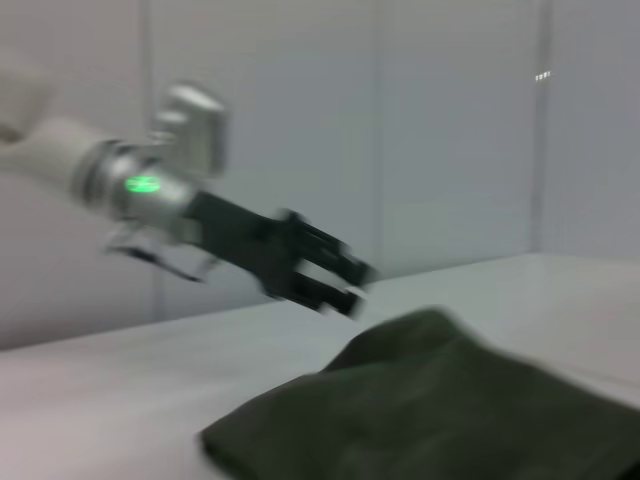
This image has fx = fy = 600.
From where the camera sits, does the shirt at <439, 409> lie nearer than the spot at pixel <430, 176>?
yes

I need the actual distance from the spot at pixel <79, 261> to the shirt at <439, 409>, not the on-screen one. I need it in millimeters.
547 millimeters

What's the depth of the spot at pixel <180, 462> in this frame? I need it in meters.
That's 0.419 meters.

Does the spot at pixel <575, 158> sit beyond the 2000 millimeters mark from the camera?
no

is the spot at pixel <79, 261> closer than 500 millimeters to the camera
no

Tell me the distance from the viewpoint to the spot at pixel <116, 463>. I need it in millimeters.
Looks like 423 millimeters.

